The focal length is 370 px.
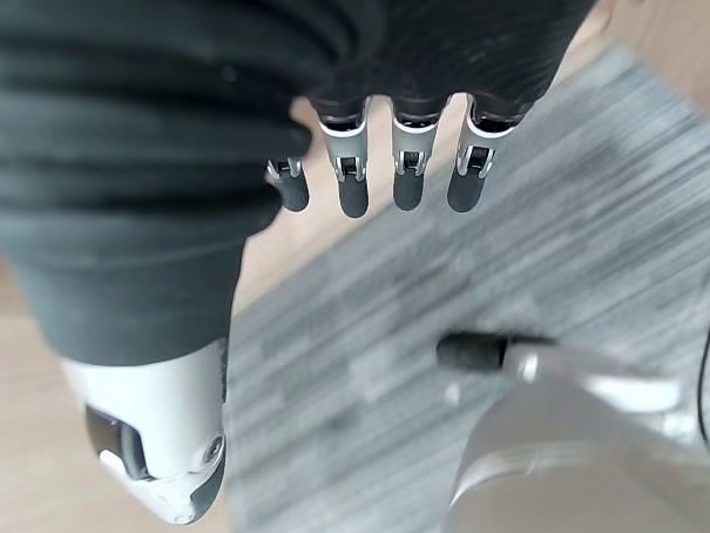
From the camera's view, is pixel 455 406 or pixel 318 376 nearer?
pixel 455 406

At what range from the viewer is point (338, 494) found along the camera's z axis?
612 mm

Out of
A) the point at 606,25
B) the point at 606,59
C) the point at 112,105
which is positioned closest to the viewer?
the point at 112,105

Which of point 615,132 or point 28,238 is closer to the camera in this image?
point 28,238

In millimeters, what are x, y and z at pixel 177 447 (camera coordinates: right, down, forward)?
(-38, 39, 76)

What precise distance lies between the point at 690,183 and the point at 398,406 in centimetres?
53.5

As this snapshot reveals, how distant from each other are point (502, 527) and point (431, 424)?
0.474 meters

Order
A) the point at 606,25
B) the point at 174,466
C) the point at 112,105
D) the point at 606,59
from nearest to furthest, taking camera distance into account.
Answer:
the point at 112,105 < the point at 174,466 < the point at 606,25 < the point at 606,59

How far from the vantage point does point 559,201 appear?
59.7cm

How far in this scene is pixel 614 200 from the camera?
0.574 metres

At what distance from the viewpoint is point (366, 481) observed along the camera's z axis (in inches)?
23.73

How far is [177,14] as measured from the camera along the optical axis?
44 mm

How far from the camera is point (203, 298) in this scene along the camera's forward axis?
2.55 inches

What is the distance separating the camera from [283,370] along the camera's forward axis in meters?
0.684

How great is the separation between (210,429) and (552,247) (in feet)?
1.998

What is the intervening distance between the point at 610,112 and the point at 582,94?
0.051 meters

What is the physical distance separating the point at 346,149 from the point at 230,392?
2.214 ft

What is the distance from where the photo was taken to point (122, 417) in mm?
66

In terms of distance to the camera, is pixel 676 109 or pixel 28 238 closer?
pixel 28 238

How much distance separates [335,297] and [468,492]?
522 mm

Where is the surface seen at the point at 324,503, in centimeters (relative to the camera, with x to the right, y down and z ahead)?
(-5.2, 40.9, 61.6)

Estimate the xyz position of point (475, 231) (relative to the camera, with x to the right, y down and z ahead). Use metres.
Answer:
(0.199, -0.056, 0.627)

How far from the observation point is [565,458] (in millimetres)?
162
